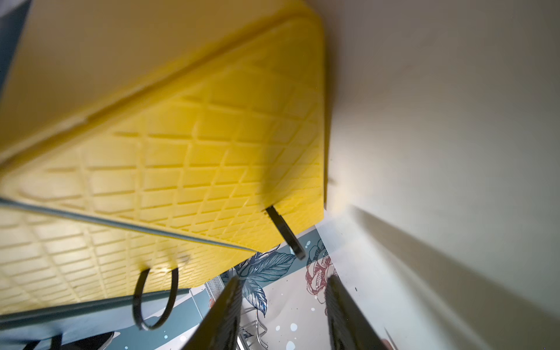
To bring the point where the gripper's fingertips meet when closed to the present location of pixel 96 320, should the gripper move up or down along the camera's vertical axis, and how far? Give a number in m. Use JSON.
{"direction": "down", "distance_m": 0.045}

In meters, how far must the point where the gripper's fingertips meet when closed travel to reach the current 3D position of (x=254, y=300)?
0.628

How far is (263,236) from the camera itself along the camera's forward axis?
15.3 cm

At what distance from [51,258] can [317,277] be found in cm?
64.6

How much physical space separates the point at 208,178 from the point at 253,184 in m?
0.021

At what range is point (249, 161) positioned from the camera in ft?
0.227

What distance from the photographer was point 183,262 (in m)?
0.129

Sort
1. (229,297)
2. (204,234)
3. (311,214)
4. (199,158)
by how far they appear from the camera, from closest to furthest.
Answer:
(199,158)
(229,297)
(204,234)
(311,214)

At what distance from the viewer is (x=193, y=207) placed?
78 millimetres

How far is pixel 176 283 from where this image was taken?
0.438 feet

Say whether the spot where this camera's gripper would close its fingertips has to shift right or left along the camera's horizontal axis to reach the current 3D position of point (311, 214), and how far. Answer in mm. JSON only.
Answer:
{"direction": "right", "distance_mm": 25}

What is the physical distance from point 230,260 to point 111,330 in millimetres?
128

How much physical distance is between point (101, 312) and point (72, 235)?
0.097 m

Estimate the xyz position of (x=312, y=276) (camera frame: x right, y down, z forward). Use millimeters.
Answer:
(102, 301, 618)

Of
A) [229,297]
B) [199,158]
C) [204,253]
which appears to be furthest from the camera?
[204,253]

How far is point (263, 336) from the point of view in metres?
0.624

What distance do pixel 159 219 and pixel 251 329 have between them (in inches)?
27.90

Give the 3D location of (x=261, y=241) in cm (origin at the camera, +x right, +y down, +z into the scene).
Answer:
(-1.6, 5.3, 16.4)

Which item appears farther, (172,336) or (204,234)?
(172,336)

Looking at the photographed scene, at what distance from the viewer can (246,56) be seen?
41mm

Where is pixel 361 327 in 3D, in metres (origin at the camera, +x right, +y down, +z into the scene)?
(0.026, 0.047, 0.064)

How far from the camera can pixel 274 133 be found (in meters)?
0.063

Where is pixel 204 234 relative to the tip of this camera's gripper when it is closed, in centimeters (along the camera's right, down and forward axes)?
(-4.1, -2.1, 0.9)

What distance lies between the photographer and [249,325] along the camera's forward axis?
2.050 feet

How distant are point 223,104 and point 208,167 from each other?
0.075 feet

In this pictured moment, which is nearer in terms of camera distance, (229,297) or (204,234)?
(229,297)
